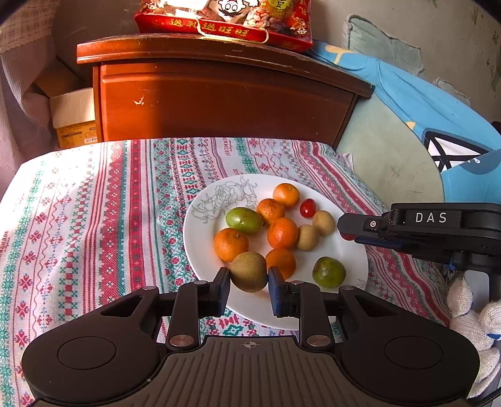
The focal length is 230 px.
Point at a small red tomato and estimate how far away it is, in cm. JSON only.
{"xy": [308, 208], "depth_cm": 27.3}
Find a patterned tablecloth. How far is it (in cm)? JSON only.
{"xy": [93, 219], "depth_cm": 21.0}
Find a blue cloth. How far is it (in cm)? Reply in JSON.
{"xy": [422, 103], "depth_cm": 26.2}
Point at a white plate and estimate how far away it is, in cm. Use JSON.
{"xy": [206, 238], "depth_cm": 21.9}
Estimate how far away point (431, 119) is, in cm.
25.3
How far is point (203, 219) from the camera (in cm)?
23.3
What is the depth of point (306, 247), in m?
0.232
